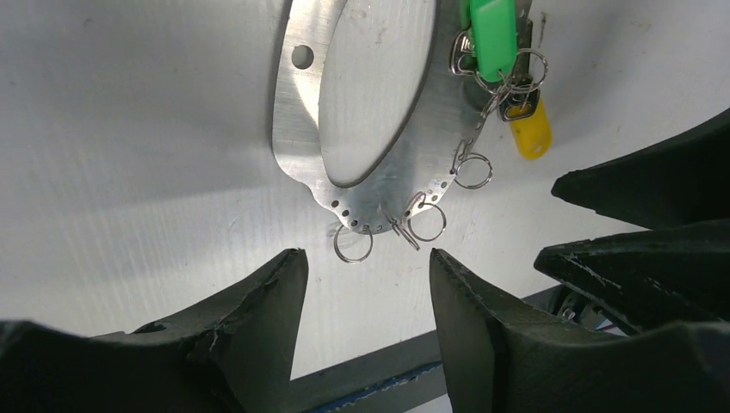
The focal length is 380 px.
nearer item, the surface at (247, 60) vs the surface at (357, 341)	the surface at (247, 60)
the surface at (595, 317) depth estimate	418 mm
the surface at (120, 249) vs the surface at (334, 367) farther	the surface at (334, 367)
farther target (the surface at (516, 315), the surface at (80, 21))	the surface at (80, 21)
